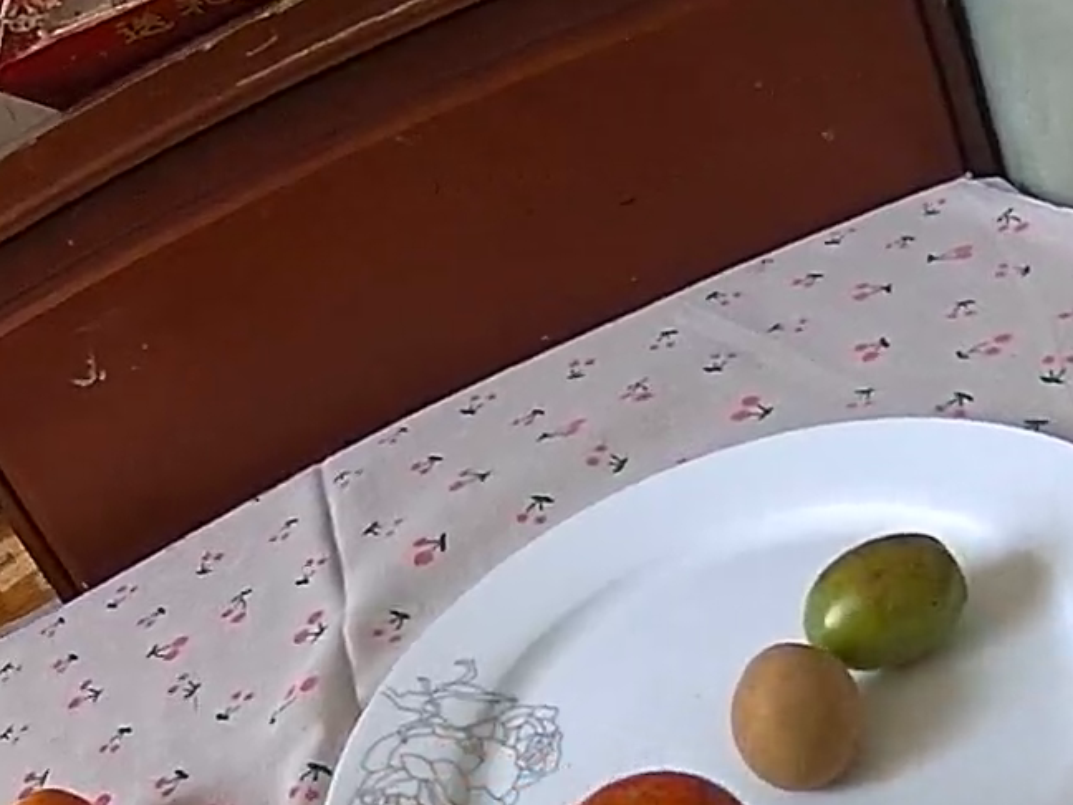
<question>Cropping away the half of the image with the green fruit seen at <891, 602>, which half would be kept, right or left?</question>
<answer>Left.</answer>
<question>A crop window starts centred on the image; to move it farther from the white plate seen at <1039, 766>, should it slide left or right?</question>
<answer>Left.</answer>
